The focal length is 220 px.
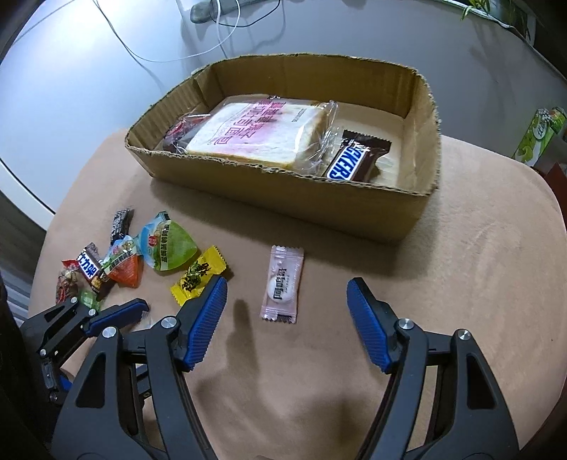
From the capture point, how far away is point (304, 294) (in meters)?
0.133

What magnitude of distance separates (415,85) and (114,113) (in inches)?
22.72

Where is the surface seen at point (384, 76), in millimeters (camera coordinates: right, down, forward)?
(101, -149, 168)

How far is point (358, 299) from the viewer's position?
0.100 metres

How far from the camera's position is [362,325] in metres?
0.091

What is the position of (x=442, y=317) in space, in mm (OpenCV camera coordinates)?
(104, 62, 107)

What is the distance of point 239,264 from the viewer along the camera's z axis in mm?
150

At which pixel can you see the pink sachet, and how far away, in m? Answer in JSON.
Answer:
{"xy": [283, 283], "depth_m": 0.134}

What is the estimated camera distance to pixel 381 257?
0.136m

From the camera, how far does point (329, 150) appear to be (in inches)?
6.10

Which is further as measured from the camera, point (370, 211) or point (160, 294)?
point (160, 294)

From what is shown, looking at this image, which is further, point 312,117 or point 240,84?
point 240,84

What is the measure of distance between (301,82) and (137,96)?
463mm

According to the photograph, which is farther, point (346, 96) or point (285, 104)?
point (346, 96)

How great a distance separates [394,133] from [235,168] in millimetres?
165

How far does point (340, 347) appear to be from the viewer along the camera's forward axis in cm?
11.2

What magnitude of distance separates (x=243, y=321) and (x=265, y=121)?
5.71 inches

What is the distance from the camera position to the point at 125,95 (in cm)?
35.7
